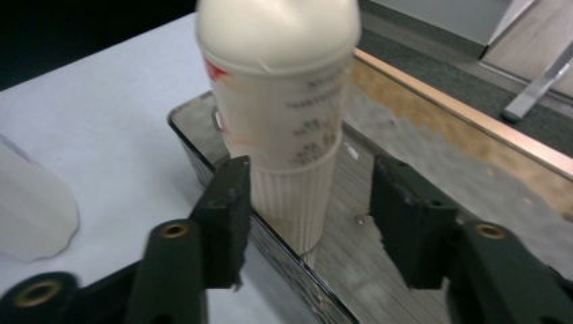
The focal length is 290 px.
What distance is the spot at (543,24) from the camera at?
roughly 1543 millimetres

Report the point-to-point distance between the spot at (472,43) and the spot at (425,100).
roughly 1489 millimetres

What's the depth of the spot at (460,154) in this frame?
roughly 217 millimetres

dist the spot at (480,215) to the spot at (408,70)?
roughly 1298 millimetres

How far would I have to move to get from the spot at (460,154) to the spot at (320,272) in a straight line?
roughly 135 millimetres

